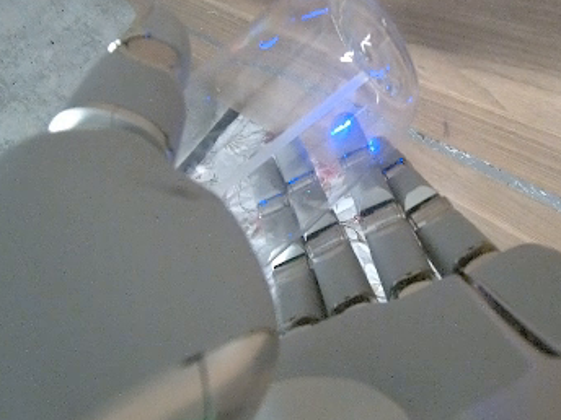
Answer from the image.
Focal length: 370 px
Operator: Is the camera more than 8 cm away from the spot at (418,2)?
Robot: yes
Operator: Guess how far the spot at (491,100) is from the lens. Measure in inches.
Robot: approx. 8.6 in
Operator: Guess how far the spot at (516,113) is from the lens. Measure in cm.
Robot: approx. 21.0 cm
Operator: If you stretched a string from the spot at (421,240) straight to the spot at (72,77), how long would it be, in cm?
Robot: approx. 91.4 cm
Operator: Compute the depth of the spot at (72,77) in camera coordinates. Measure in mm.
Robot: approx. 854 mm
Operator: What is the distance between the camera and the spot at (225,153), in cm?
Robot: approx. 13.7 cm
